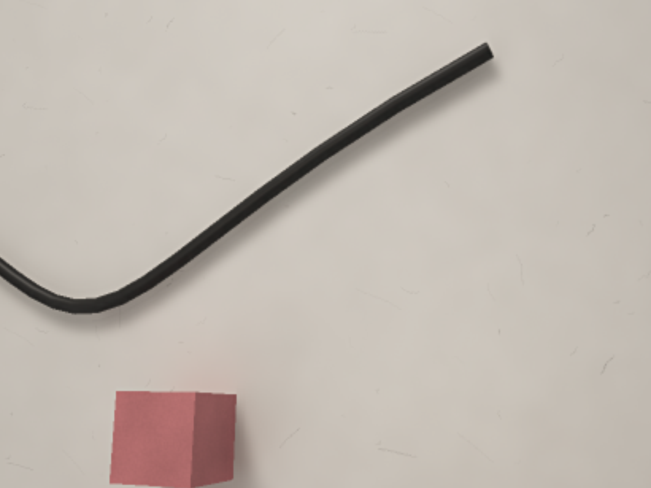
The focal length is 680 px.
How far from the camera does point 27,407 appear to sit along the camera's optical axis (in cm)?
28.8

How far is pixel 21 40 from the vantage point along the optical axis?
0.337m

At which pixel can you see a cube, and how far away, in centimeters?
(173,439), 22.7 centimeters

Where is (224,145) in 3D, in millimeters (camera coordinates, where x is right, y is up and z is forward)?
(-42, 41, 286)

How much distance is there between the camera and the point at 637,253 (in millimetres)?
224

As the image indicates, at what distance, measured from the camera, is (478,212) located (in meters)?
0.245

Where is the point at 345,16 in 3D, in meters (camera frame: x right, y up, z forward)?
(0.008, 0.091, 0.281)

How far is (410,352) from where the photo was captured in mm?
241

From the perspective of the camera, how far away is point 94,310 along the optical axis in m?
0.282

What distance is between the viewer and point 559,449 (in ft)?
0.713

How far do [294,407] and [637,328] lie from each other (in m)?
0.121

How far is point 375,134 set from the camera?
0.265 m
